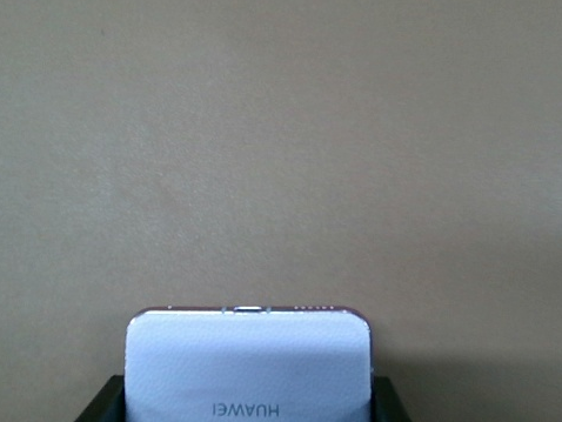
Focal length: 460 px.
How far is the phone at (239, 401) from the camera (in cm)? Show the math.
Physical span ≈ 7.1 cm
Opposite edges: (126, 401), (369, 401)
Span in the image = 369 - 126 = 243 px
Distance = focal length * physical span / span in the image = 460 * 7.1 / 243 = 13.4 cm
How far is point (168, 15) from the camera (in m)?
0.184
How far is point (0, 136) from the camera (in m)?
0.176
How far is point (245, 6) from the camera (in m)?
0.186
